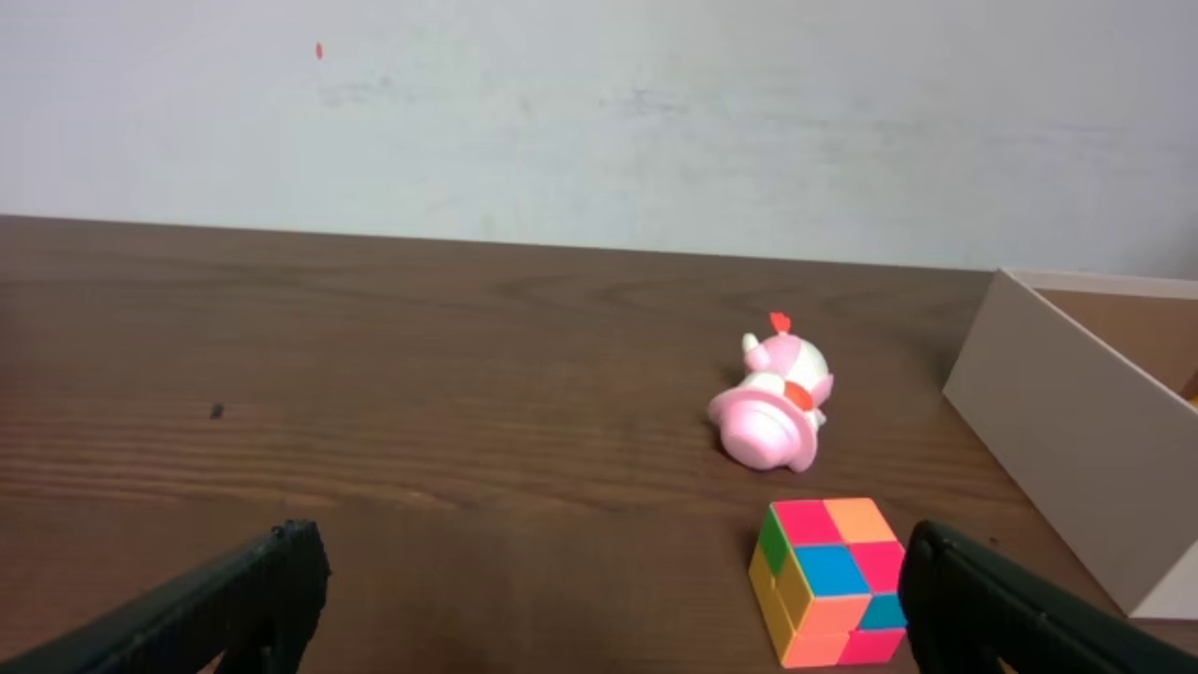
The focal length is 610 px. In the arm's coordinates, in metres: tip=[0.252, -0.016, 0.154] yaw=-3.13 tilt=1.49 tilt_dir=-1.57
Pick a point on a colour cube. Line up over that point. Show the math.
Colour cube: pixel (826, 564)
Where the gripper would land: below the image
Gap right in the image: about 0.103 m
Gap up in the image: about 0.099 m
Image right, in the arm's axes = (cos(yaw), sin(yaw)) = (cos(-3.13), sin(-3.13)) = (-1.000, -0.012)
Image up, in the arm's axes = (-sin(yaw), cos(yaw)) = (0.012, -1.000)
Move = gap right * image right + gap up * image up = 0.103 * (-1.000, -0.012) + 0.099 * (0.012, -1.000) = (-0.102, -0.100) m
Target = tip + move = (0.252, -0.016) + (-0.102, -0.100) = (0.150, -0.116) m
Length of the move = sqrt((-0.102)^2 + (-0.100)^2) = 0.143 m
Lined up before the move (within 0.02 m)? 0.143 >= 0.02, so no
